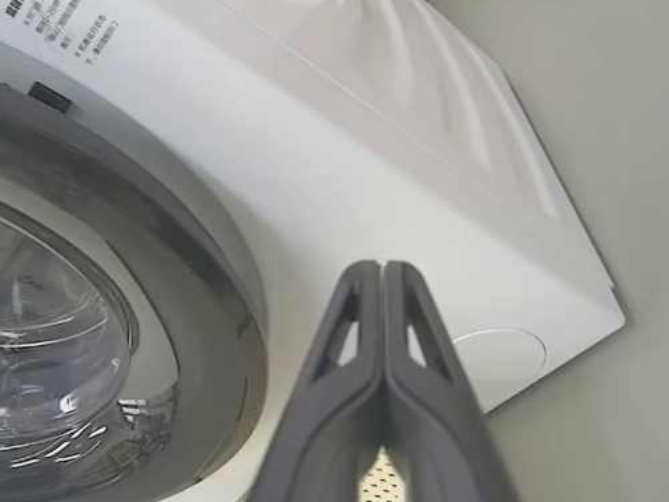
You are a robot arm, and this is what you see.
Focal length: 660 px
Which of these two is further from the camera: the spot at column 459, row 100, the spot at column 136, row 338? The spot at column 459, row 100.
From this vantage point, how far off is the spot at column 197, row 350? 419 millimetres.
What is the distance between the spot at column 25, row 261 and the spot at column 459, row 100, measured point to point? 358 millimetres.
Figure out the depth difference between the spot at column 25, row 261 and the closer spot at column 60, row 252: 57 millimetres.
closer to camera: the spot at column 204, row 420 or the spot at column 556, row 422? The spot at column 204, row 420.
